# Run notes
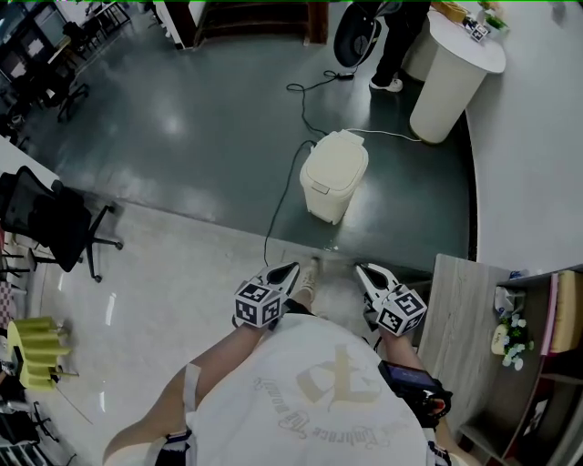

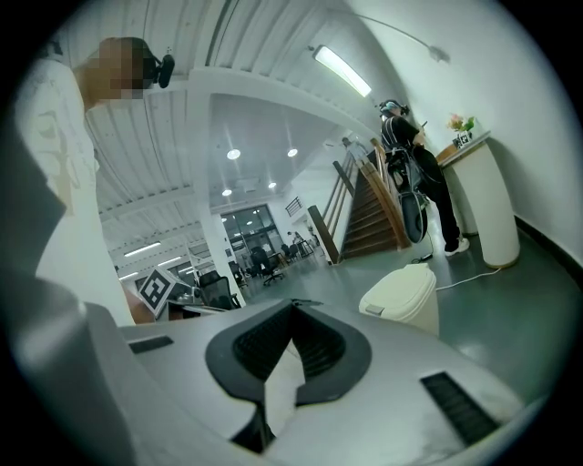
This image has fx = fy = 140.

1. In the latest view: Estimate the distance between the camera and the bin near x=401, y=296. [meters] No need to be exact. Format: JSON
{"answer_m": 0.4}
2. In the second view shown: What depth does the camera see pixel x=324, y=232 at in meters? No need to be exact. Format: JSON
{"answer_m": 2.9}
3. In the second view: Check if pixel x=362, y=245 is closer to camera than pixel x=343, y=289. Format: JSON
{"answer": false}
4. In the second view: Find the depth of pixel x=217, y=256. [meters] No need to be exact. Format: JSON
{"answer_m": 2.6}
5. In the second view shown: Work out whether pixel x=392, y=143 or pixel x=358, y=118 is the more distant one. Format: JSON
{"answer": "pixel x=358, y=118"}
